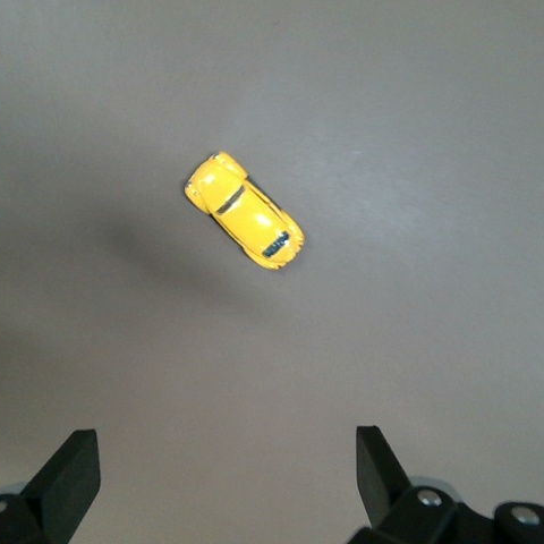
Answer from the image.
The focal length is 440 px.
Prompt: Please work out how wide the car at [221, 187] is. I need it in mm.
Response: 41

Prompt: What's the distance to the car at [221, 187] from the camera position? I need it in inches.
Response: 12.9

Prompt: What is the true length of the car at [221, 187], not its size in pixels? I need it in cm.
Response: 10.1

